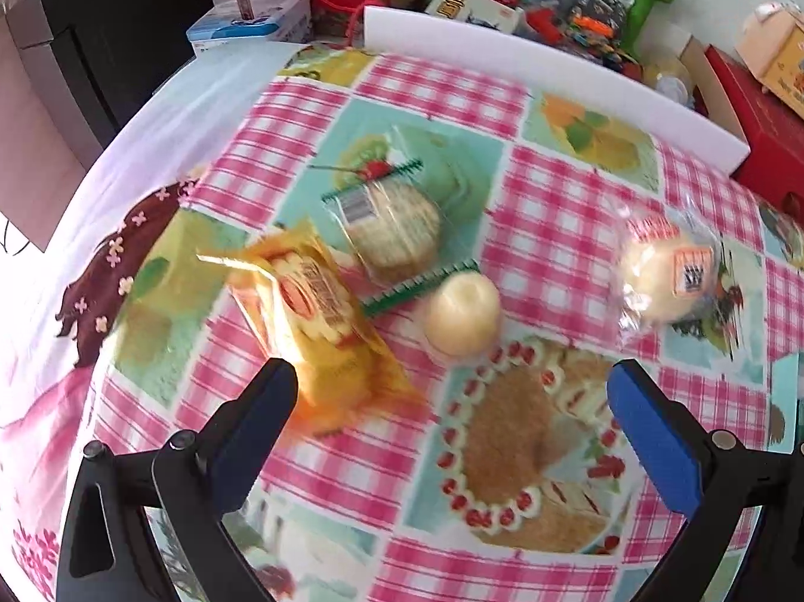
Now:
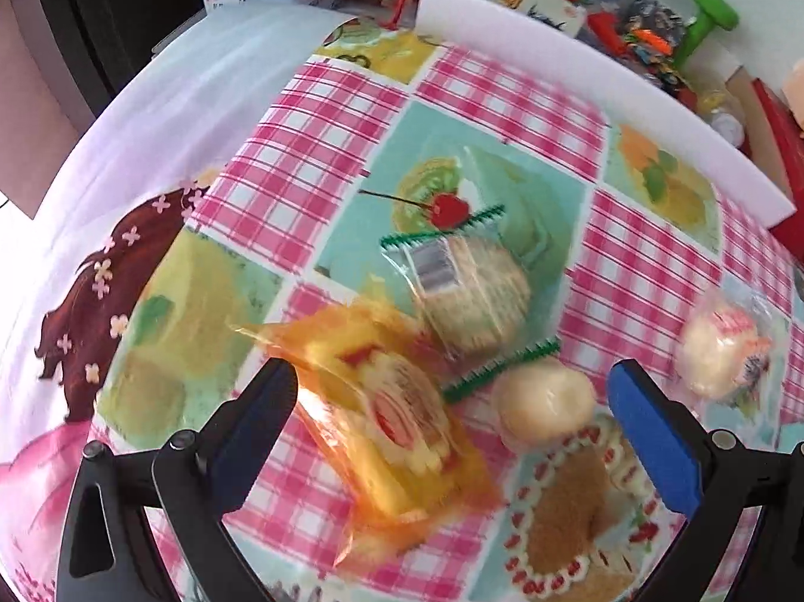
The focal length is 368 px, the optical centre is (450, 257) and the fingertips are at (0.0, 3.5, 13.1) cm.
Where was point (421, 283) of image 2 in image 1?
[346, 219]
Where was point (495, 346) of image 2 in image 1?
[407, 263]
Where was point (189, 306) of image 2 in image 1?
[180, 262]
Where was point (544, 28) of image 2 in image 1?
[474, 28]
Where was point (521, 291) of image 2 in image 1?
[430, 219]
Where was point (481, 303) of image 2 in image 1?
[394, 229]
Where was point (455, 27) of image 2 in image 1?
[394, 39]
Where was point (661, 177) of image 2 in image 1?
[587, 132]
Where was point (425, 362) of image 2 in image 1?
[352, 285]
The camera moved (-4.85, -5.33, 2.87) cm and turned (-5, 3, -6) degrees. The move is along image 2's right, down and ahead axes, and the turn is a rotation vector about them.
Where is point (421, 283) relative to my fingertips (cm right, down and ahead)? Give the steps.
Same point in image 1: (346, 219)
Lens distortion: small
With the camera's turn undone = (346, 219) rotated by (5, -3, 6) degrees = (330, 173)
Parallax in y = 173 − 283 = -110 px
Pixels from centre = 173 − 257 = -84 px
Depth = (focal length × move down − pixels from centre × move ahead) ÷ parallax = (368 × (-5.33) − (-84) × 2.87) ÷ (-110) = (-1961.44 − (-241.08)) ÷ (-110) = -1720.36 ÷ (-110) = 15.6 cm
Right of the camera = (x − centre x) × depth ÷ focal length = (421 − 450) × 15.6 ÷ 368 = -1.2 cm
Down from the camera = (y − centre y) × depth ÷ focal length = (283 − 257) × 15.6 ÷ 368 = 1.1 cm
Offset = (right, down, depth) − fingertips = (-1.2, 1.1, 15.6) − (0.0, 3.5, 13.1) = (-1.2, -2.4, 2.5) cm
Would closing now pinch that exact spot? no
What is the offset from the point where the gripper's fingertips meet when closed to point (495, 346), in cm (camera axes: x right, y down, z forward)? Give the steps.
Same point in image 1: (407, 263)
Lens distortion: small
With the camera's turn undone = (407, 263) rotated by (5, -3, 6) degrees = (388, 225)
Parallax in y = 225 − 346 = -121 px
Pixels from centre = 225 − 257 = -32 px
Depth = (focal length × move down − pixels from centre × move ahead) ÷ parallax = (368 × (-5.33) − (-32) × 2.87) ÷ (-121) = (-1961.44 − (-91.84)) ÷ (-121) = -1869.6 ÷ (-121) = 15.5 cm
Right of the camera = (x − centre x) × depth ÷ focal length = (495 − 450) × 15.5 ÷ 368 = 1.9 cm
Down from the camera = (y − centre y) × depth ÷ focal length = (346 − 257) × 15.5 ÷ 368 = 3.7 cm
Offset = (right, down, depth) − fingertips = (1.9, 3.7, 15.5) − (0.0, 3.5, 13.1) = (1.9, 0.2, 2.4) cm
Would closing now pinch that exact spot? no
